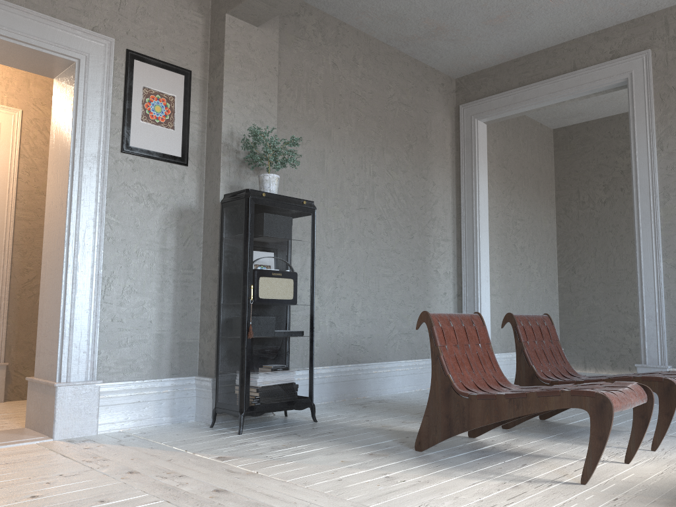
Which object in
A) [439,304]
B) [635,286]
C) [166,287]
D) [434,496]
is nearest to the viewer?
[434,496]

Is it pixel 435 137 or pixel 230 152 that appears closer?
pixel 230 152

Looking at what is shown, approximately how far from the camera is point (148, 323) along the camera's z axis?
3.69 metres

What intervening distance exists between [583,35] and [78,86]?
4344 millimetres

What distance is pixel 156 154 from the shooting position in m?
3.81

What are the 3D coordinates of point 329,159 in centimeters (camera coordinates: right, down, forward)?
(-29, -80, 495)

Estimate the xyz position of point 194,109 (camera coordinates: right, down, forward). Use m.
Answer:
(-1.17, -0.99, 4.05)

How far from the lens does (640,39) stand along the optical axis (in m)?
5.08

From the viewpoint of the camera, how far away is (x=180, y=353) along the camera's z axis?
12.6 feet

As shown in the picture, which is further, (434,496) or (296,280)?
(296,280)

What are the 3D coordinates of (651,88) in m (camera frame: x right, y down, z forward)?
(2.44, -1.40, 4.95)

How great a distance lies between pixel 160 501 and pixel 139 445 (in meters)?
1.05

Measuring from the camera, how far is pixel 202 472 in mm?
2568

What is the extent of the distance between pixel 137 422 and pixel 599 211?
20.3 ft

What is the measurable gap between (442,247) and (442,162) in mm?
903

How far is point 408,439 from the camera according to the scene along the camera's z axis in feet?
10.8

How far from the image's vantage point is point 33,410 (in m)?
3.46

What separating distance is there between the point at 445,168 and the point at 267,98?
2490 millimetres

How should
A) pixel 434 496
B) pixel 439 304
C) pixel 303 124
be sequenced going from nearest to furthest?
pixel 434 496 < pixel 303 124 < pixel 439 304

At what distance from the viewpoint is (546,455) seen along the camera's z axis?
2.90m

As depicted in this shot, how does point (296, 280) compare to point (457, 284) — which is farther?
point (457, 284)

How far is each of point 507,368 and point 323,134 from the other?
3.58 meters

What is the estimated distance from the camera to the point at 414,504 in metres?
2.14
